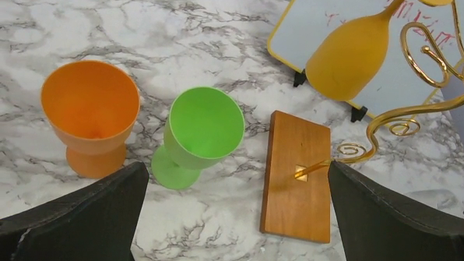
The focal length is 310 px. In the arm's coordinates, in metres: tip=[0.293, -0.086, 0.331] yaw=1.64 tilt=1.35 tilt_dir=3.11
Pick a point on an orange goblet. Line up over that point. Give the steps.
Orange goblet: at (90, 99)
Spot straight below the gripper: (151, 239)
Offset right in the image ~ -0.098 m
Offset up in the image ~ 0.129 m
Image right, in the arm's axes = (cos(yaw), sin(yaw)) = (cos(1.64), sin(1.64)) = (-0.069, 0.998)
Image up, in the arm's axes = (-sin(yaw), cos(yaw)) = (-0.998, -0.069)
Move = offset right * image right + offset up * image up = -0.098 * (-0.069, 0.998) + 0.129 * (-0.998, -0.069) = (-0.122, -0.107) m
Goal = tip + move = (0.293, -0.086) + (-0.122, -0.107) = (0.171, -0.193) m
Distance to move = sqrt((-0.122)**2 + (-0.107)**2) = 0.162 m
Lined up to begin with (within 0.02 m)? 0.162 >= 0.02, so no
